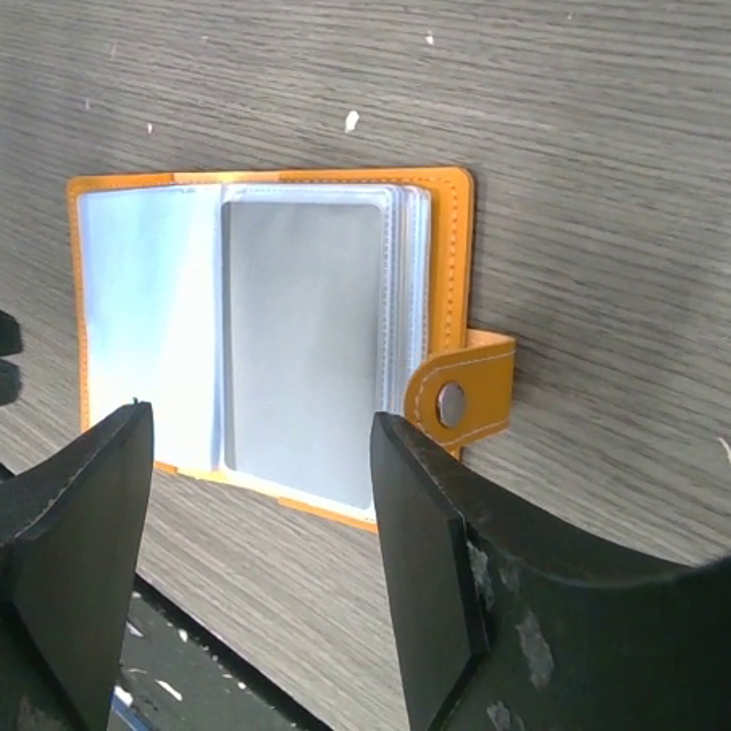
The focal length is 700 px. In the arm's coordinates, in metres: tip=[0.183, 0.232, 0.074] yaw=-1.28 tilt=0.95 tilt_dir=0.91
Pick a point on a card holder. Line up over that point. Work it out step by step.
Card holder: pixel (271, 283)
Going straight down, the gripper lands at: (379, 384)
Error right in the image ~ -0.035 m
Error up in the image ~ 0.026 m
Image right, in the arm's axes = (cos(yaw), sin(yaw)) = (cos(-1.28), sin(-1.28)) = (0.287, -0.958)
Image up, in the arm's axes = (-sin(yaw), cos(yaw)) = (0.958, 0.287)
Move = error right * image right + error up * image up = -0.035 * (0.287, -0.958) + 0.026 * (0.958, 0.287) = (0.015, 0.041) m
New position = tip + move = (0.183, 0.232) + (0.015, 0.041) = (0.198, 0.273) m
Distance to move = sqrt(0.015**2 + 0.041**2) = 0.044 m
Lined up before moving (within 0.02 m)? 0.044 >= 0.02, so no
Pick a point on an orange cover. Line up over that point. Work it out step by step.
Orange cover: pixel (467, 352)
Going straight down, the gripper lands at: (379, 384)
Error right in the image ~ 0.031 m
Error up in the image ~ 0.015 m
Image right, in the arm's axes = (cos(yaw), sin(yaw)) = (cos(-1.28), sin(-1.28)) = (0.287, -0.958)
Image up, in the arm's axes = (-sin(yaw), cos(yaw)) = (0.958, 0.287)
Move = error right * image right + error up * image up = 0.031 * (0.287, -0.958) + 0.015 * (0.958, 0.287) = (0.023, -0.025) m
New position = tip + move = (0.183, 0.232) + (0.023, -0.025) = (0.206, 0.207) m
Distance to move = sqrt(0.023**2 + (-0.025)**2) = 0.034 m
Lined up before moving (within 0.02 m)? 0.034 >= 0.02, so no
